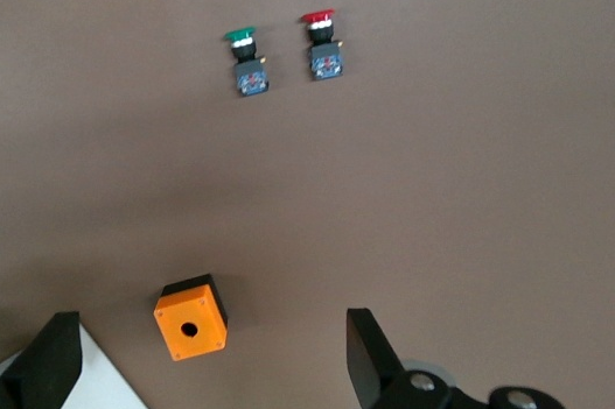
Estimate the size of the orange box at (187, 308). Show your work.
Actual size ~ 9.6 cm
Edges: (180, 282), (201, 353)
Size in the image = sqrt((201 - 180)**2 + (353 - 282)**2) = 74 px
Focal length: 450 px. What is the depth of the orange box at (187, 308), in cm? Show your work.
Depth = focal length * actual size / size in the image = 450 * 9.6 / 74 = 58.4 cm
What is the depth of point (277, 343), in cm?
65.8
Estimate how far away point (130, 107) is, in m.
0.58
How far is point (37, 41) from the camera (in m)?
0.57
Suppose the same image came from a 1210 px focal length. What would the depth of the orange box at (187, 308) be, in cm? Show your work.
Depth = focal length * actual size / size in the image = 1210 * 9.6 / 74 = 157.0 cm
